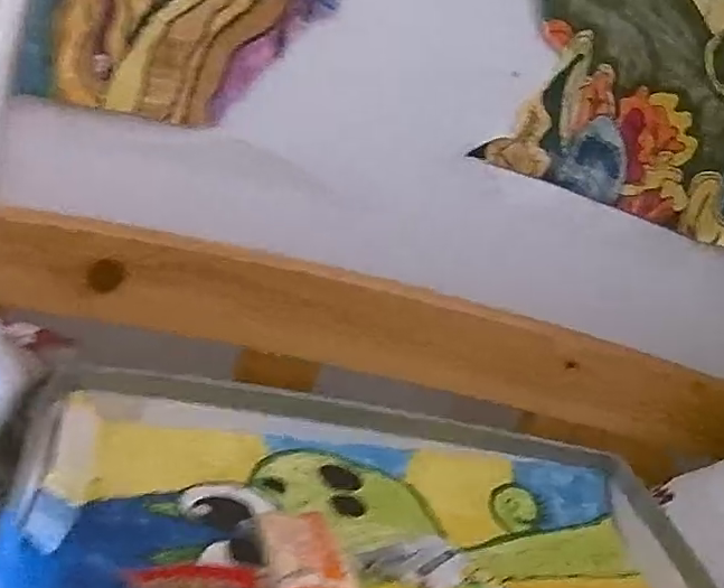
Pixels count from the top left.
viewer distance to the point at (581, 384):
515 mm.
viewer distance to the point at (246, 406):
461 mm.
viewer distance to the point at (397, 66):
525 mm.
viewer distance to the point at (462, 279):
560 mm.
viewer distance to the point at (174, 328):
458 mm.
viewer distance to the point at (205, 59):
497 mm.
